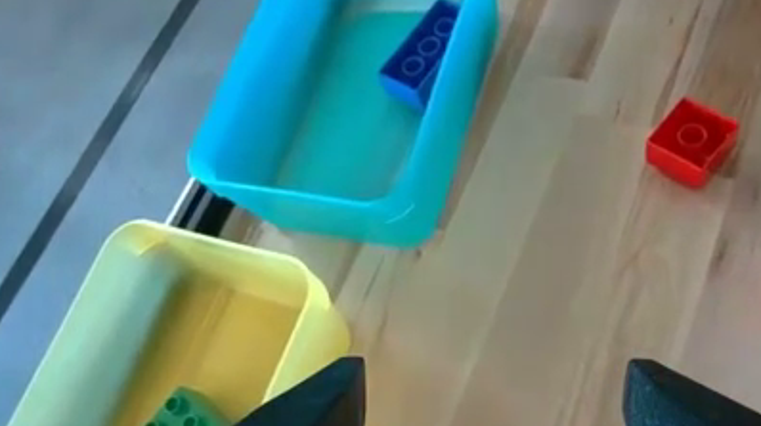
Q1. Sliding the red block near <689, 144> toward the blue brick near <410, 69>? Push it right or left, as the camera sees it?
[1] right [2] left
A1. [2] left

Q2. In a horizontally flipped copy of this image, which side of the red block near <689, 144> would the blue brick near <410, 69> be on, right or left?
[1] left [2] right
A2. [2] right

